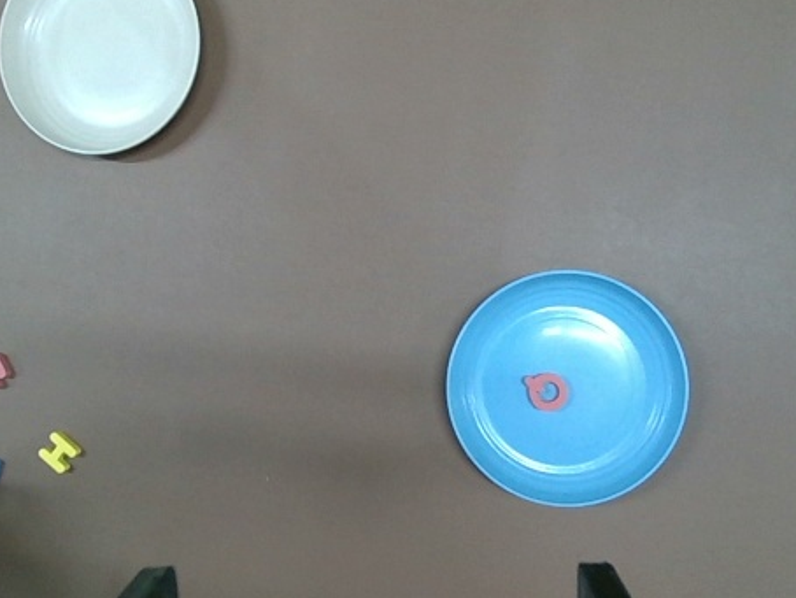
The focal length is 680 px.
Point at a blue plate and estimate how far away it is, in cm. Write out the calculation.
Location: (567, 367)
Endpoints: (447, 388), (688, 388)
Size in the image = 688 - 447 = 241 px
True size ~ 19.7 cm
Distance = focal length * true size / size in the image = 680 * 19.7 / 241 = 55.6 cm
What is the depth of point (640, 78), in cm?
56.9
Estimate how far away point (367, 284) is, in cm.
60.8
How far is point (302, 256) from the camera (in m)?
0.616
